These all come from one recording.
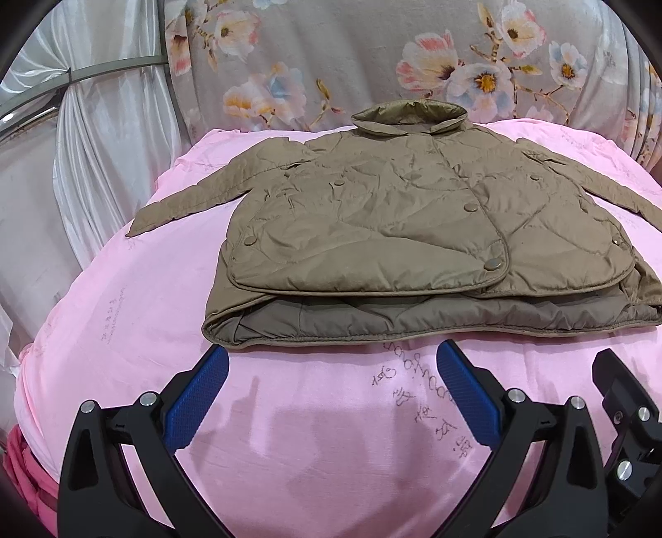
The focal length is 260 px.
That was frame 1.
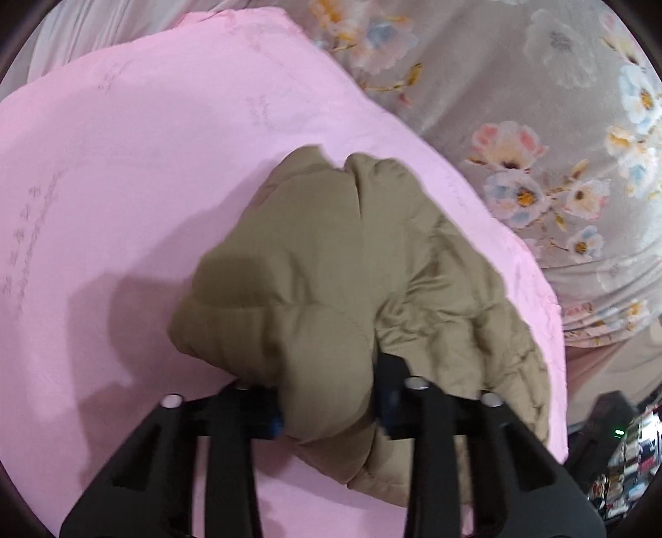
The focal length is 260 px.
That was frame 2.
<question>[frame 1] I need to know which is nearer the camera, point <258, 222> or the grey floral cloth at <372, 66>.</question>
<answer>Of point <258, 222> and the grey floral cloth at <372, 66>, the camera is closer to point <258, 222>.</answer>
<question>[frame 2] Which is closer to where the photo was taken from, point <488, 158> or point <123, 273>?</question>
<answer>Out of point <488, 158> and point <123, 273>, closest to the camera is point <123, 273>.</answer>
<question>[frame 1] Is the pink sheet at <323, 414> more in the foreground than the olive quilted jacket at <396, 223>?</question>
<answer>Yes</answer>
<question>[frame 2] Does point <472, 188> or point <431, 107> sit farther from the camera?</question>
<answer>As for point <472, 188> and point <431, 107>, the farther away is point <472, 188>.</answer>
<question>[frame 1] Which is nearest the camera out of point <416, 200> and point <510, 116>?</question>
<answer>Looking at point <416, 200> and point <510, 116>, what sits nearer the lens is point <416, 200>.</answer>
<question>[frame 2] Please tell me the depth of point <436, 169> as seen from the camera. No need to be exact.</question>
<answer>Looking through the camera, point <436, 169> is about 20 in away.</answer>
